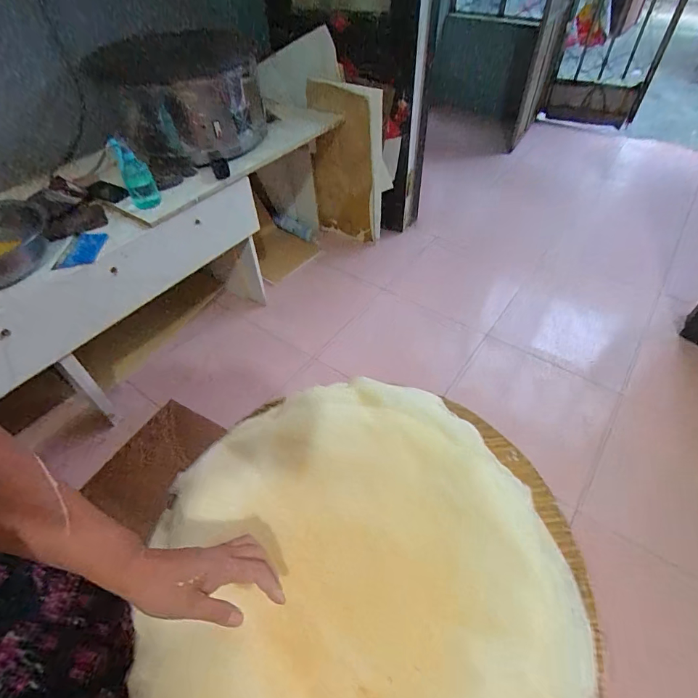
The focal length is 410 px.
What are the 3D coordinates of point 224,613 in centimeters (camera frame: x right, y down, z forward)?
(-12.8, 27.2, 41.7)

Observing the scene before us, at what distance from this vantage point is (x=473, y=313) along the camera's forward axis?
1826 millimetres

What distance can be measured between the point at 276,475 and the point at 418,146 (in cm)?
175.6

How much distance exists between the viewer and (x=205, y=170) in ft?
4.43

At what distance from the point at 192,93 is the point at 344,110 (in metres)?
0.68

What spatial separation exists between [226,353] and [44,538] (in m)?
1.44

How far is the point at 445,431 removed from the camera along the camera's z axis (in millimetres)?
660

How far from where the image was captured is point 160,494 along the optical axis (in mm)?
1306

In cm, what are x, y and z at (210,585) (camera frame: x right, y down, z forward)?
(-14.0, 23.9, 41.0)

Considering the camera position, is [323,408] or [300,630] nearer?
[300,630]

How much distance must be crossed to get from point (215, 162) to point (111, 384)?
2.828ft

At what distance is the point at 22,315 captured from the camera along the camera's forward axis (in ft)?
3.25

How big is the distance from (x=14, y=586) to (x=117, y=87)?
1374mm

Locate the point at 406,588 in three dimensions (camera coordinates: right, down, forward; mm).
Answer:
(76, 316, 537)

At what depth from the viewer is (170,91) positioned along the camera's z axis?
1.23m

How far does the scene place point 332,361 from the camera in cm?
188.9

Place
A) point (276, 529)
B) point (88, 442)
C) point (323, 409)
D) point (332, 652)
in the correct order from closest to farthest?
point (332, 652)
point (276, 529)
point (323, 409)
point (88, 442)

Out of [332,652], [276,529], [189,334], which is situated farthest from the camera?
[189,334]

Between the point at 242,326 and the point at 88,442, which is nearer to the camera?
the point at 88,442

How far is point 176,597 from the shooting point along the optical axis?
39.4cm

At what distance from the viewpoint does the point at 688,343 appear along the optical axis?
1589 millimetres

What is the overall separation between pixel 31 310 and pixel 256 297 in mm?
1021

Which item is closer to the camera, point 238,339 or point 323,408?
point 323,408
